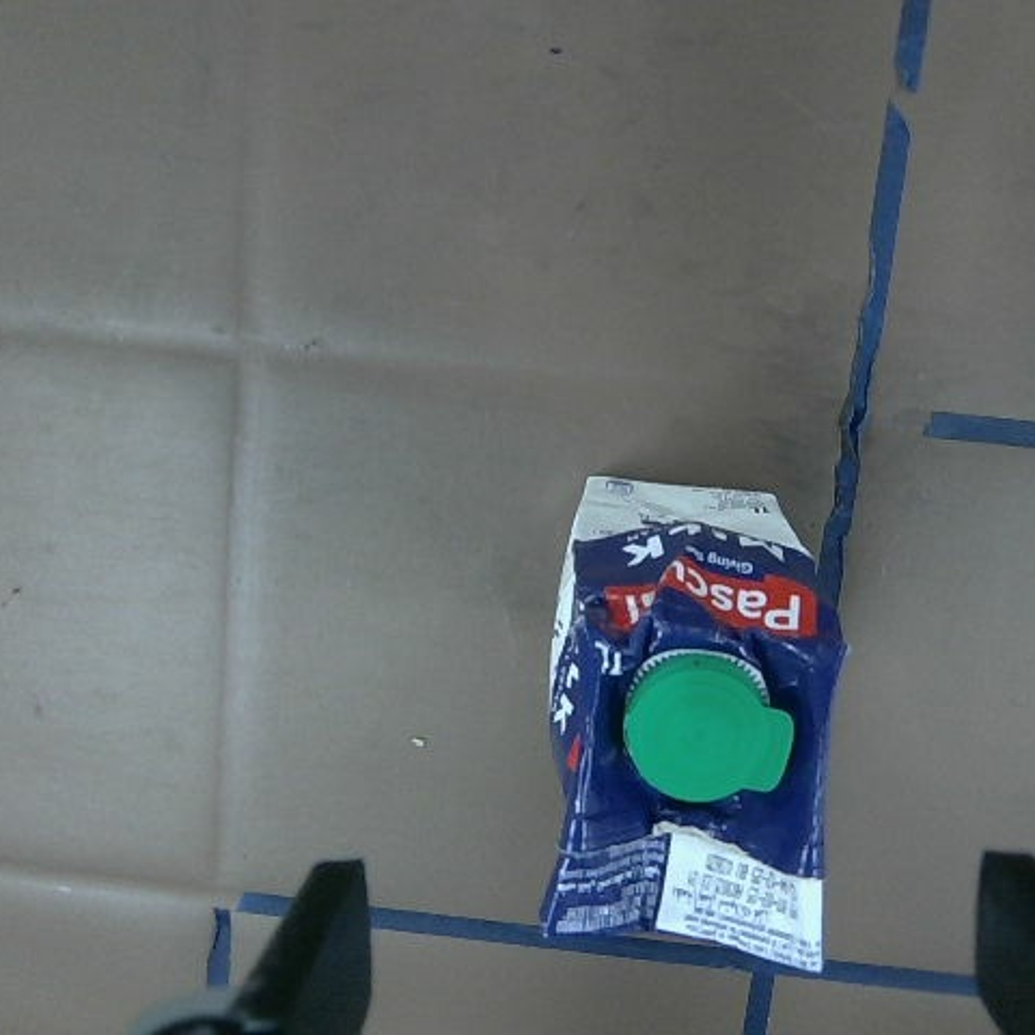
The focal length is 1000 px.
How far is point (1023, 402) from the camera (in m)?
0.38
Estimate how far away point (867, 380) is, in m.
0.38
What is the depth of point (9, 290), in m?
0.39
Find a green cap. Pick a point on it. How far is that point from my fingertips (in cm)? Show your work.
Where the fingertips would meet: pixel (667, 881), depth ≈ 16.0 cm
Green cap: pixel (706, 742), depth ≈ 21.1 cm
Forward = object depth - fingertip depth = 21.1 - 16.0 = 5.1 cm
Right of the fingertips ≈ 1.2 cm
Down from the fingertips ≈ -1.1 cm
Total distance = √(forward² + right² + down²) = √(5.1² + 1.2² + (-1.1)²) = 5.4 cm
